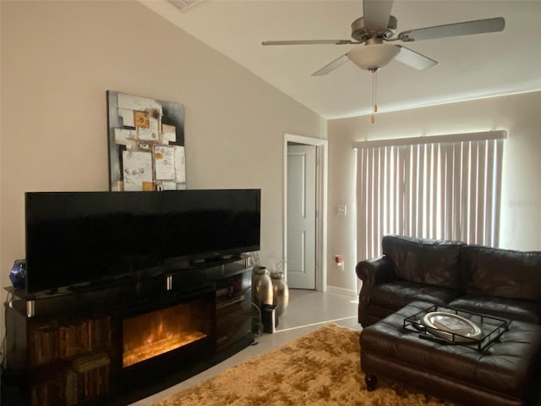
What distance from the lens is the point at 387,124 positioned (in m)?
4.86

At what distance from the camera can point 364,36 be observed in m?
2.25

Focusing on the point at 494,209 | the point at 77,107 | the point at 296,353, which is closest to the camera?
the point at 77,107

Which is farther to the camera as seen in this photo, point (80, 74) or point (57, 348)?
point (80, 74)

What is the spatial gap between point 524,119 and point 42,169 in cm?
440

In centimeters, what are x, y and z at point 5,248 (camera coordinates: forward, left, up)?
(255, 176, -30)

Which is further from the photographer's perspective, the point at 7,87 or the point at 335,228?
the point at 335,228

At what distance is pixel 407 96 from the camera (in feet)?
14.1

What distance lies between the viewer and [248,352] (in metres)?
3.50

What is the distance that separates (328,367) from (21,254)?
7.96 feet

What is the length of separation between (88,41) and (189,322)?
7.78 feet

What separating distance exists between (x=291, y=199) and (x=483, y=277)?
8.78 feet

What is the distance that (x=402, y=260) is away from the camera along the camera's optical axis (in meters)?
4.14

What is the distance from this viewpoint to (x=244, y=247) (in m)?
3.70

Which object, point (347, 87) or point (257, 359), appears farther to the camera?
point (347, 87)

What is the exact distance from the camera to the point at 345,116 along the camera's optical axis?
5.18 m

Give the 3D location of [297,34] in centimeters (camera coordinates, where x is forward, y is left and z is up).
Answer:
(336, -23, 148)

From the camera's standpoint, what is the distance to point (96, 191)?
2.75m

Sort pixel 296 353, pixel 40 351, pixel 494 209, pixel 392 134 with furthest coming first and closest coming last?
1. pixel 392 134
2. pixel 494 209
3. pixel 296 353
4. pixel 40 351

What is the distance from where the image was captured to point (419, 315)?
291 centimetres

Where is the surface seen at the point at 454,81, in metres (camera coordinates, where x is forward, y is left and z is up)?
(3.84, -1.84, 1.21)

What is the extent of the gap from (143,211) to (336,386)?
1913 mm

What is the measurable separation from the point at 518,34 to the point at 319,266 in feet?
11.6
